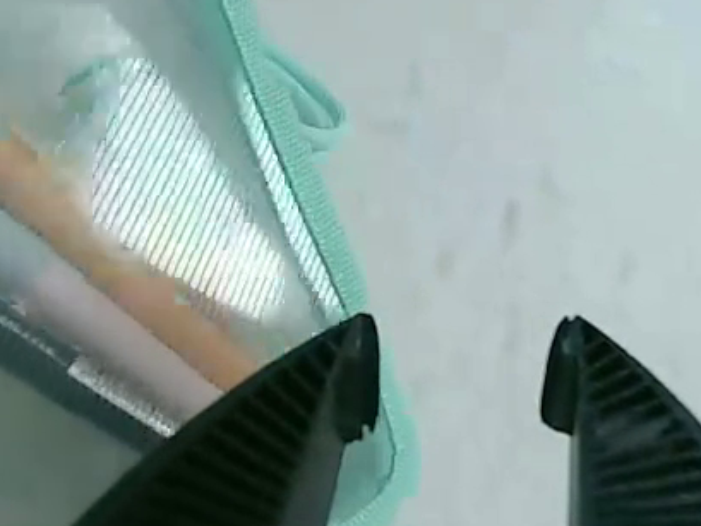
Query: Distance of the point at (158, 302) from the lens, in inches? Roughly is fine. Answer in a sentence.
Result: The point at (158, 302) sits 9 inches from the camera.
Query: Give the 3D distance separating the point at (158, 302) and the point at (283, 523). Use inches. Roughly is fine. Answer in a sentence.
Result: Going straight from the point at (158, 302) to the point at (283, 523) covers 6 inches.
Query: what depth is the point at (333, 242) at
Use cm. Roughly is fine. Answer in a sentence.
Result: The z-distance from the camera to the point at (333, 242) is 25 centimeters.
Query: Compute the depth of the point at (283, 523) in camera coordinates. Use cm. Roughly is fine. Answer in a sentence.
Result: Measured from the camera, the point at (283, 523) is 9 centimeters away.
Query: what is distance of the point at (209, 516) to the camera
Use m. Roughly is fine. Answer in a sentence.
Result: From where the picture was taken, the point at (209, 516) is about 0.09 meters away.
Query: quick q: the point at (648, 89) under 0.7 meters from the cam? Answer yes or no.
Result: yes
